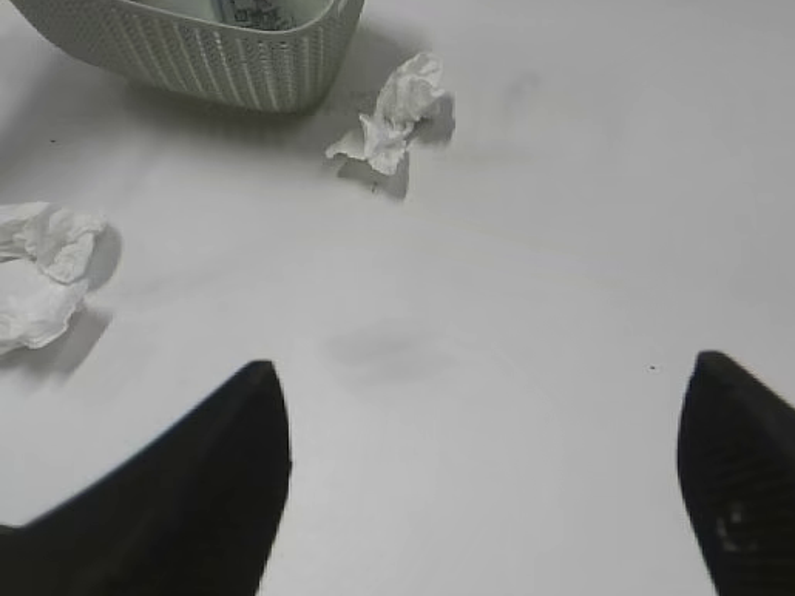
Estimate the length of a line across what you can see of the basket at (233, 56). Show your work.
True size ~ 18.3 cm
Edge pixels: (22, 15), (360, 15)
Apparent size = 360 - 22 = 338 px
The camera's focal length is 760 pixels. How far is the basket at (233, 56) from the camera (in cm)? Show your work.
Depth = focal length * true size / apparent size = 760 * 18.3 / 338 = 41.1 cm
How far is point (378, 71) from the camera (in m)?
0.51
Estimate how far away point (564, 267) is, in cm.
40.3
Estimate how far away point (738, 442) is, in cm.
9.8
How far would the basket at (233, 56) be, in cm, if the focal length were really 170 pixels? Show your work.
Depth = focal length * true size / apparent size = 170 * 18.3 / 338 = 9.2 cm
